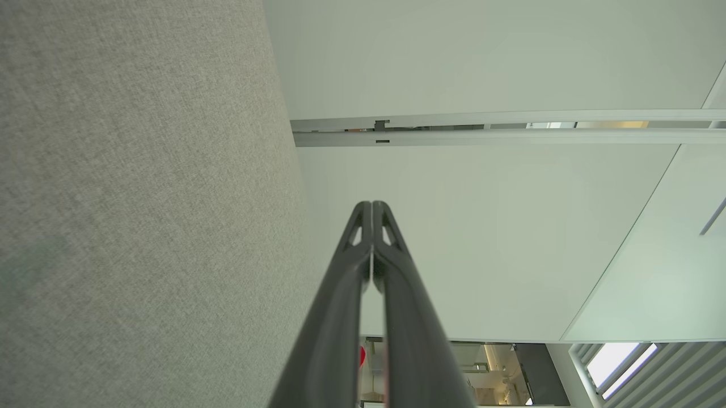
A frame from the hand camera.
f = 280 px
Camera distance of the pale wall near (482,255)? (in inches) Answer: Approx. 33.7in.
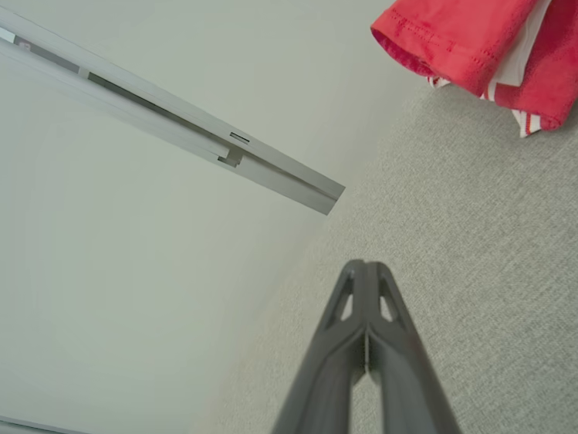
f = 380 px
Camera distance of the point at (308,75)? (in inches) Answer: Approx. 20.1in.
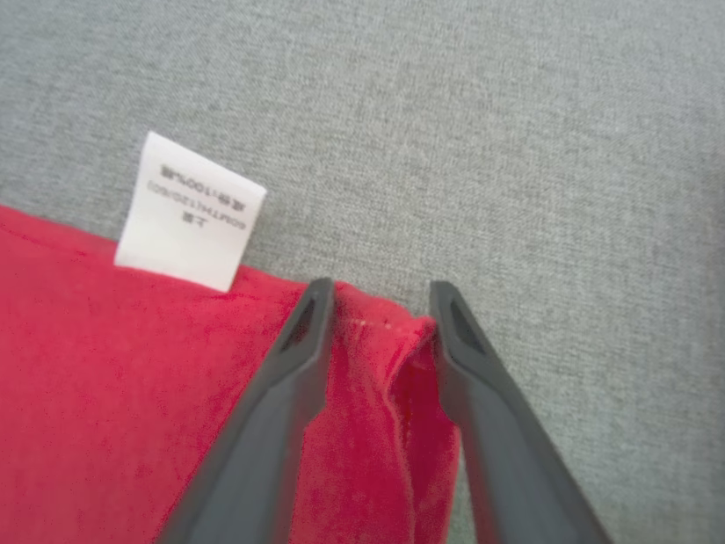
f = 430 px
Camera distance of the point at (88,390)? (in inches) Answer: Approx. 4.1in.
